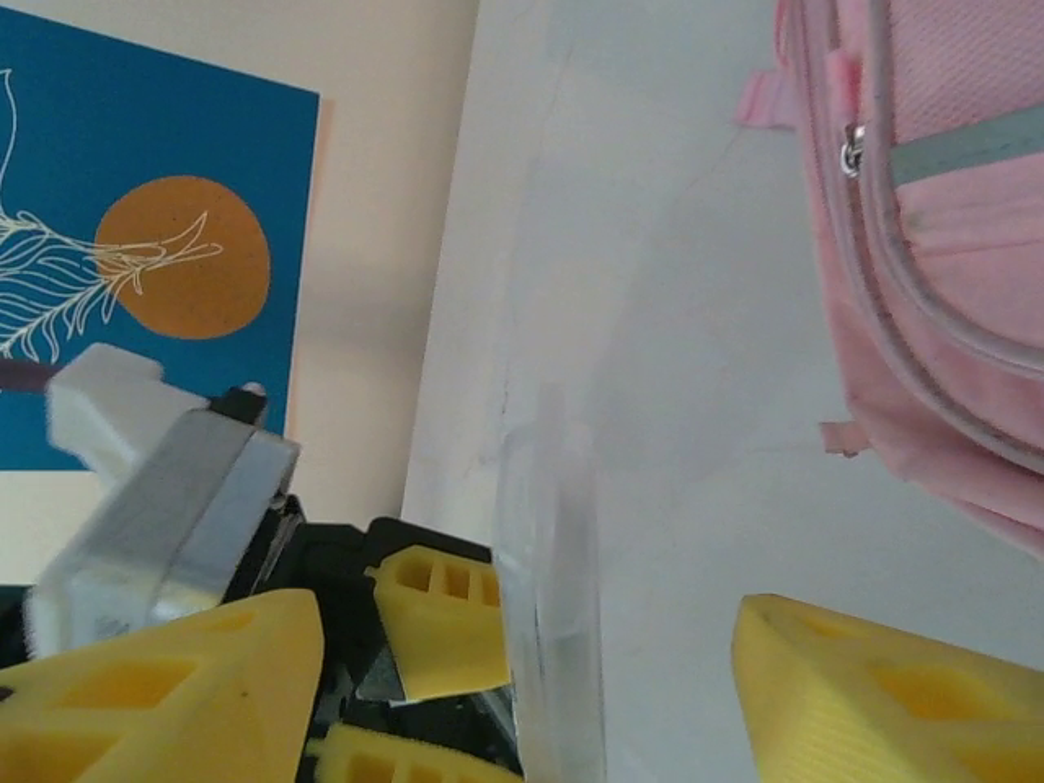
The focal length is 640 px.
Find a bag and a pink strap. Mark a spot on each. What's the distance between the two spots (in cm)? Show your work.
Bag: pixel (911, 98), depth ≈ 15.0 cm
Pink strap: pixel (767, 105), depth ≈ 31.1 cm
Gap in the image plane ≈ 7.6 cm
Depth gap = 31.1 - 15.0 = 16.1 cm
Distance = sqrt(gap in the image plane^2 + depth gap^2) = sqrt(7.6^2 + 16.1^2) = 17.8 cm
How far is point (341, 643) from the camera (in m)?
0.186
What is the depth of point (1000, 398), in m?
0.153
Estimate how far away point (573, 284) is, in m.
0.456
